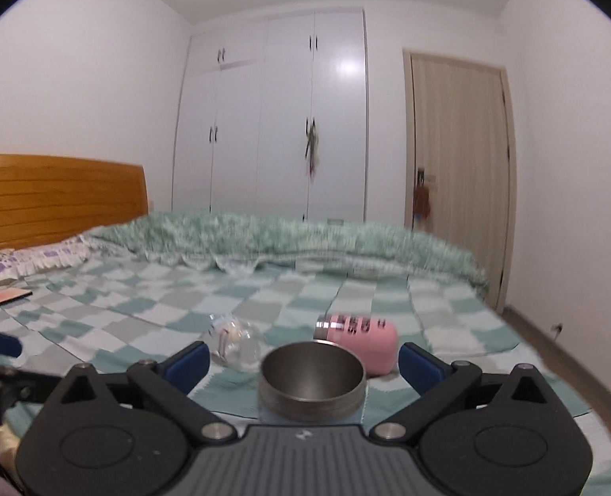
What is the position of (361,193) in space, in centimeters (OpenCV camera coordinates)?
(40.5, -39.8, 208.7)

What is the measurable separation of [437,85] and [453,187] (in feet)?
2.697

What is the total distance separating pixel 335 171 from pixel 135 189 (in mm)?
1480

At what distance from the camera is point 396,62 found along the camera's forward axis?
1.905 metres

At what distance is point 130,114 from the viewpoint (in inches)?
70.06

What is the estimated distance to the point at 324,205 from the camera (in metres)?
2.153

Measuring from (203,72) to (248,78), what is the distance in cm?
49.6

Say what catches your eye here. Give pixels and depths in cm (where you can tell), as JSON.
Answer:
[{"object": "clear glass", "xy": [235, 340]}, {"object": "blue cup", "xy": [310, 385], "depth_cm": 21.7}]

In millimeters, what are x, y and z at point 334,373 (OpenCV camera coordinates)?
(23, 96, 212)

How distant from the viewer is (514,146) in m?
1.772

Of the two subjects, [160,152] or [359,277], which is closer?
[359,277]

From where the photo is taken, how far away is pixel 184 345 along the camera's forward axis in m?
0.428

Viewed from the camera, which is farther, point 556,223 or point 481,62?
point 481,62

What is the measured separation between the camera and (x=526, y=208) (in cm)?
170.2

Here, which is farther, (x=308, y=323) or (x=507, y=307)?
(x=507, y=307)

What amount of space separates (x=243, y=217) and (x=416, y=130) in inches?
57.08

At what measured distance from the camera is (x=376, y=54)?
6.328 ft

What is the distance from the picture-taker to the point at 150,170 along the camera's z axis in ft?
6.972
